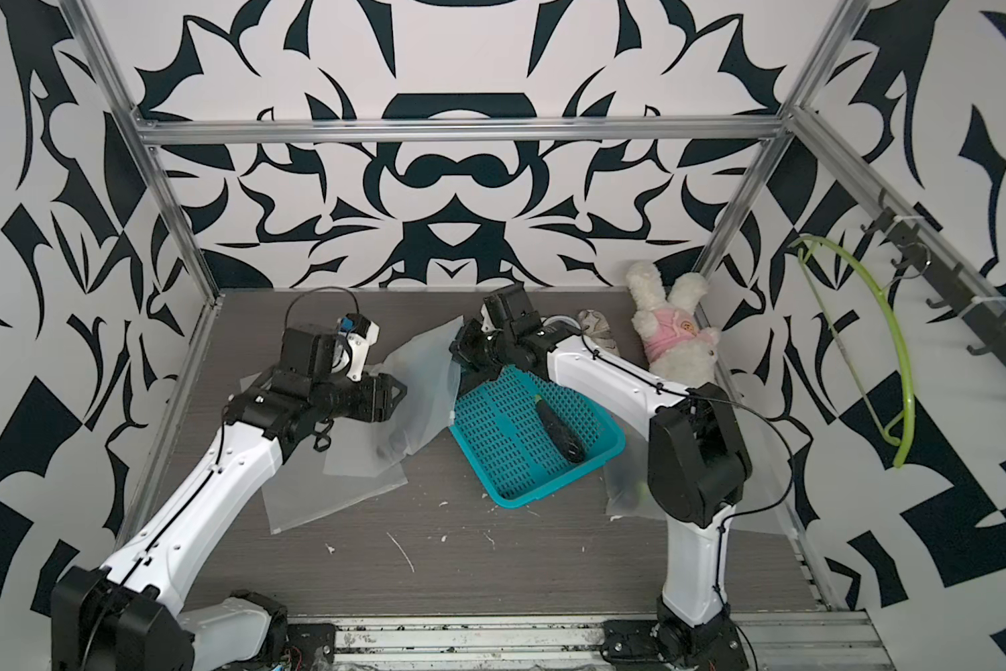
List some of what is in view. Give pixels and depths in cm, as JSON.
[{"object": "dark eggplant five", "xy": [568, 441], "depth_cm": 93.1}, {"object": "green plastic hanger", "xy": [901, 431], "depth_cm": 67.9}, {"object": "aluminium frame rail front", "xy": [842, 654], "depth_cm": 76.4}]
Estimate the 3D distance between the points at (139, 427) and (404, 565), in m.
0.57
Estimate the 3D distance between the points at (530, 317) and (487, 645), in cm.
49.8
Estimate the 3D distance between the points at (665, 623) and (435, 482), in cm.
40.8
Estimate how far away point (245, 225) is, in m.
1.12
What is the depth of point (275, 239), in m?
1.13
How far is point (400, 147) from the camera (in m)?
0.99
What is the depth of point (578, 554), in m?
0.85
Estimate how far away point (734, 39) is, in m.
0.84
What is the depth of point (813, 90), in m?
0.87
